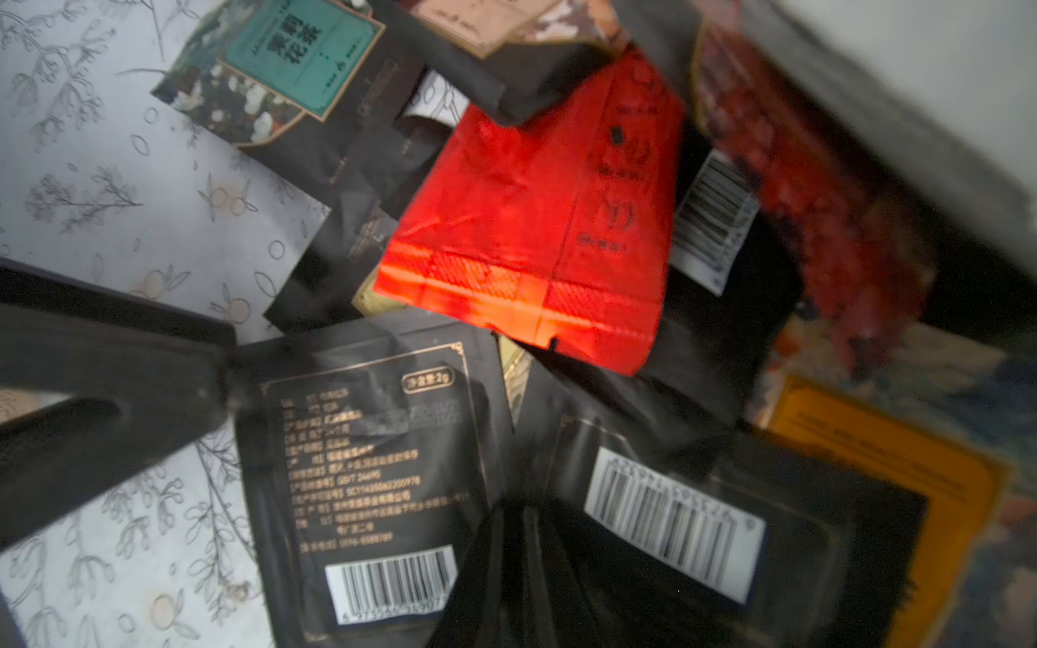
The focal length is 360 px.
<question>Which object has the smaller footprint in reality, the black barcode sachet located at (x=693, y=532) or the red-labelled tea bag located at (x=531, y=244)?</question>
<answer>the black barcode sachet</answer>
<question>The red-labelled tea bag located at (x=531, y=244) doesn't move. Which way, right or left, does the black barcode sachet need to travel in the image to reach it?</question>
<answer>left</answer>
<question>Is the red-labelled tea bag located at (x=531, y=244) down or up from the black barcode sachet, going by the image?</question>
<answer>up</answer>
